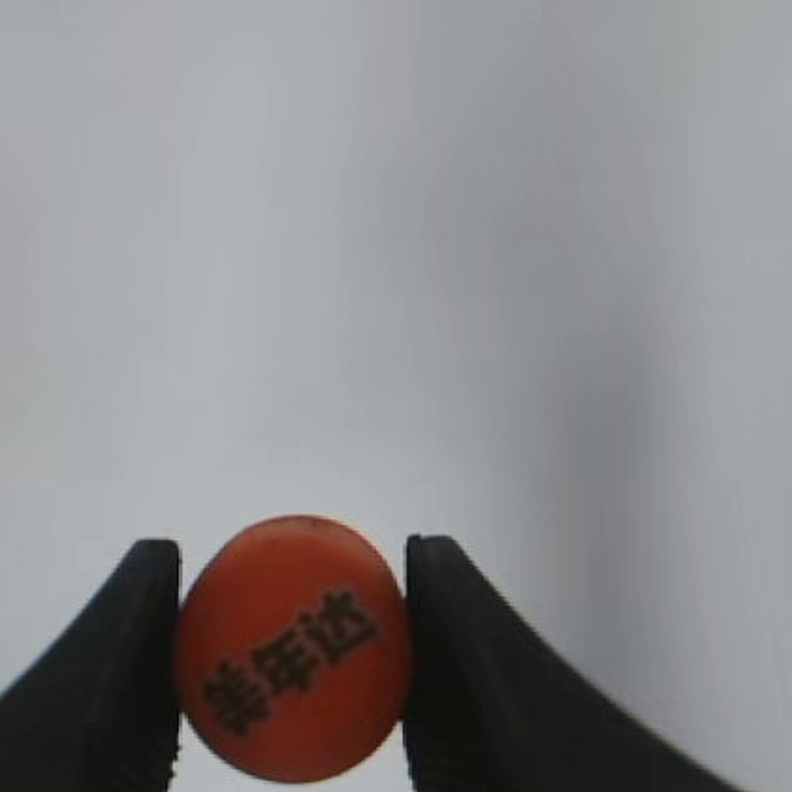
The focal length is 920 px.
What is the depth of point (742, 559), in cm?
33.2
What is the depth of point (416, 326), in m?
0.346
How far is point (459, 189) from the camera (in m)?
0.346
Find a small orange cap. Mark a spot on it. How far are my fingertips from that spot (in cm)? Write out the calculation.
Where the fingertips would meet: pixel (296, 610), depth ≈ 12.1 cm
Small orange cap: pixel (294, 625), depth ≈ 10.5 cm
Ahead = object depth - fingertip depth = 10.5 - 12.1 = -1.6 cm
Right of the fingertips ≈ 0.0 cm
Down from the fingertips ≈ -0.2 cm
Distance = √(ahead² + right² + down²) = √((-1.6)² + 0.0² + (-0.2)²) = 1.6 cm
